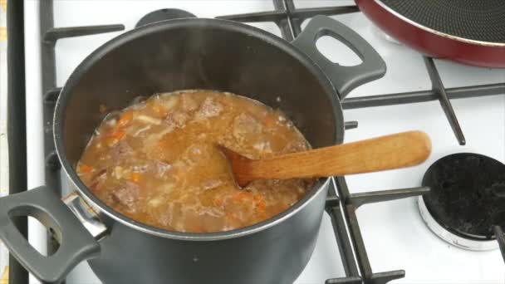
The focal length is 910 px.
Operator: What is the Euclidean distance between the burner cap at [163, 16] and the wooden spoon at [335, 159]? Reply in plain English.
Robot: Straight-line distance, the burner cap at [163, 16] to the wooden spoon at [335, 159]: 11.9 in.
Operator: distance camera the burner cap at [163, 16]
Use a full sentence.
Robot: Relative to the camera, the burner cap at [163, 16] sits at a depth of 36.2 in.
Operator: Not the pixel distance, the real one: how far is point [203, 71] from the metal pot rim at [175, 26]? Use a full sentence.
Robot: The straight-line distance between point [203, 71] and the metal pot rim at [175, 26] is 3.0 in.
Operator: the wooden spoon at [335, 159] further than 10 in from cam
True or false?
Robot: true
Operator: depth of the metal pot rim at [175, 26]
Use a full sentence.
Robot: The distance from the camera to the metal pot rim at [175, 26] comes out to 31.4 in.
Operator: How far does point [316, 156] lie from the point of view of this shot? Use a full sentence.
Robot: By my estimate, point [316, 156] is 28.0 in from the camera.
